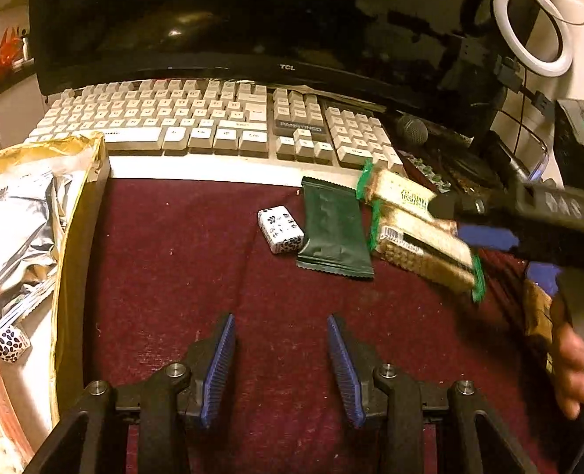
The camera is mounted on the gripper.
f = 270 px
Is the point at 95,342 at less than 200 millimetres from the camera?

yes

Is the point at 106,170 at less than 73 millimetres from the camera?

no

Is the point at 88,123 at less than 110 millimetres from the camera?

no

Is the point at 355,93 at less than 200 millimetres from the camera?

no

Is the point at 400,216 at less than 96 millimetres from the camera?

no

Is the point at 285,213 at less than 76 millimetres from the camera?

no

